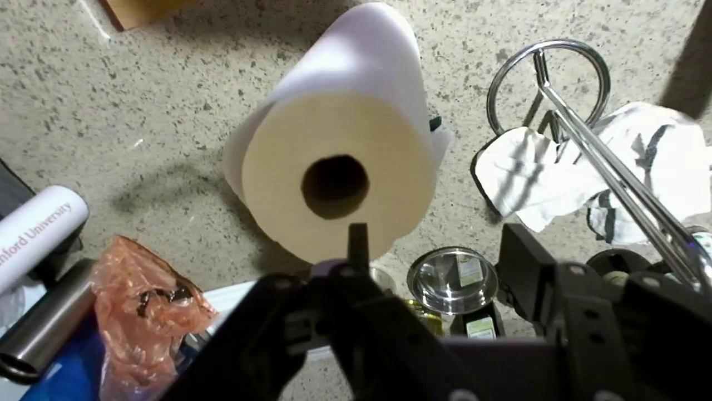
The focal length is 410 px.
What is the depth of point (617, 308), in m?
0.114
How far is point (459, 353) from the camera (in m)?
0.092
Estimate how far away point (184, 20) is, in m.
0.477
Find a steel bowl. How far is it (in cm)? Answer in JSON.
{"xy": [453, 278], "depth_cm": 64.3}
